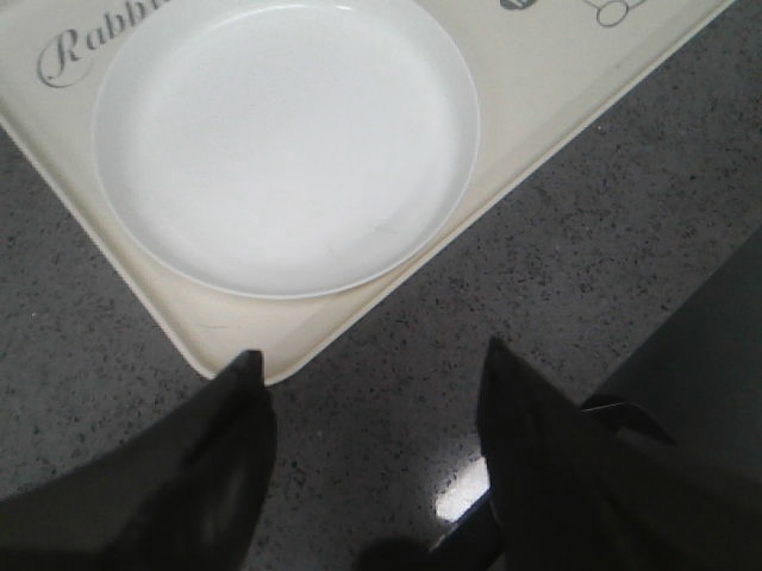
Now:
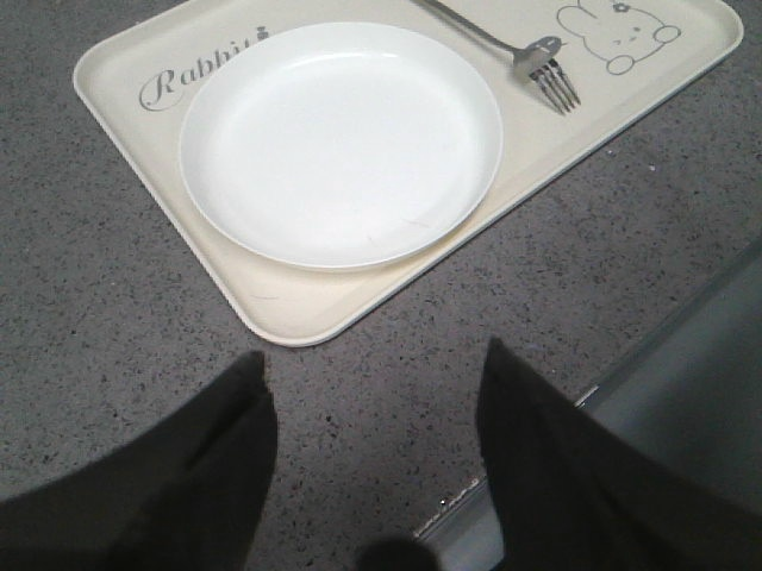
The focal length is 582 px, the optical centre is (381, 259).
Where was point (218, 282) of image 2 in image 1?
[157, 314]
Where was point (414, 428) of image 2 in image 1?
[388, 471]
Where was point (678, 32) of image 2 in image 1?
out of view
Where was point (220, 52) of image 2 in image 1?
[133, 4]
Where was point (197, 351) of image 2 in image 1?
[139, 393]
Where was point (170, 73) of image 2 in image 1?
[73, 33]
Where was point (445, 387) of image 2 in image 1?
[421, 422]
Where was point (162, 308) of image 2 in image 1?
[95, 342]
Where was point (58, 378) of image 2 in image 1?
out of view
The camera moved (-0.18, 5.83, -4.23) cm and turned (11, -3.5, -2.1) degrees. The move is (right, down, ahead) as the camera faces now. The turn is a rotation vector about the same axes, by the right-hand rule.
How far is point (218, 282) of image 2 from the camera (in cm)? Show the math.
In image 1: (157, 314)
Lens distortion: small
Without the rotation = (157, 314) rotated by (-11, 3.5, 2.1) degrees = (186, 420)
Parallax in y = 420 - 282 = 138 px
Pixels from centre = 420 - 259 = 161 px
Depth = (focal length * move down - pixels from centre * move ahead) / parallax = (582 * 5.83 - 161 * (-4.23)) / 138 = (3393.06 - (-681.03)) / 138 = 4074.09 / 138 = 29.5 cm
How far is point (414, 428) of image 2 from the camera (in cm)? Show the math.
In image 1: (388, 471)
Lens distortion: small
Without the rotation = (388, 471) rotated by (-11, 3.5, 2.1) degrees = (415, 610)
Parallax in y = 610 - 428 = 182 px
Pixels from centre = 610 - 259 = 351 px
Depth = (focal length * move down - pixels from centre * move ahead) / parallax = (582 * 5.83 - 351 * (-4.23)) / 182 = (3393.06 - (-1484.73)) / 182 = 4877.79 / 182 = 26.8 cm
